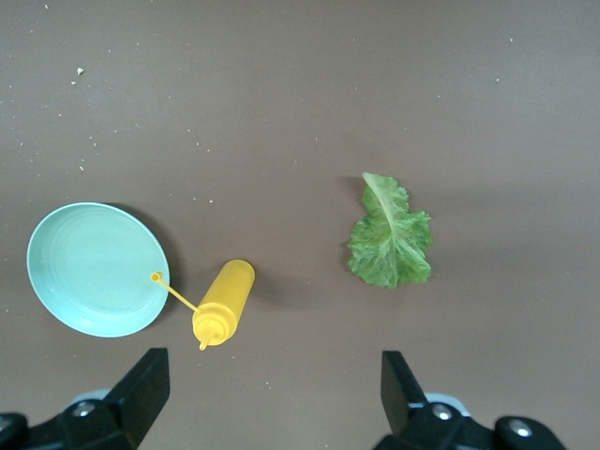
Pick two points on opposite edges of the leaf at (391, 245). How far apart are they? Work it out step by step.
Actual size: about 14.0 cm
Opposite edges: (383, 286), (403, 187)
Size in the image = sqrt((403 - 383)^2 + (286 - 187)^2) = 101 px
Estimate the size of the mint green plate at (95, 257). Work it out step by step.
Actual size: about 19.5 cm
Opposite edges: (28, 270), (168, 270)
Size in the image = 168 - 28 = 140 px
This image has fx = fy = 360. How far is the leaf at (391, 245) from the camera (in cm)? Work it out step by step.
Depth = focal length * actual size / size in the image = 360 * 14.0 / 101 = 49.9 cm
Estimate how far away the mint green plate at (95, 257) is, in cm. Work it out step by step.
Depth = focal length * actual size / size in the image = 360 * 19.5 / 140 = 50.1 cm
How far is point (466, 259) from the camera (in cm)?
50.4
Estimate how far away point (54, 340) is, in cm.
55.6
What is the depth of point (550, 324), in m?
0.524
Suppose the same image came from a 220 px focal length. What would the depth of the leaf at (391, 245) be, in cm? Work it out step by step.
Depth = focal length * actual size / size in the image = 220 * 14.0 / 101 = 30.5 cm
